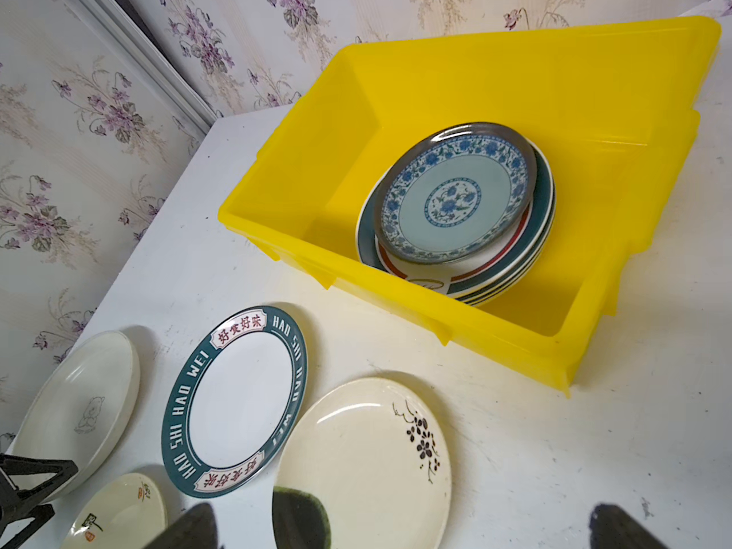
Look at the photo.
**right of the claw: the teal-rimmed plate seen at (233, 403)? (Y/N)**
N

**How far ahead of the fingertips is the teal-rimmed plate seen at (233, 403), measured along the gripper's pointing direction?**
25.4 centimeters

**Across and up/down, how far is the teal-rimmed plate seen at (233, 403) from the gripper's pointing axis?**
left: 17.0 centimeters, then down: 17.9 centimeters

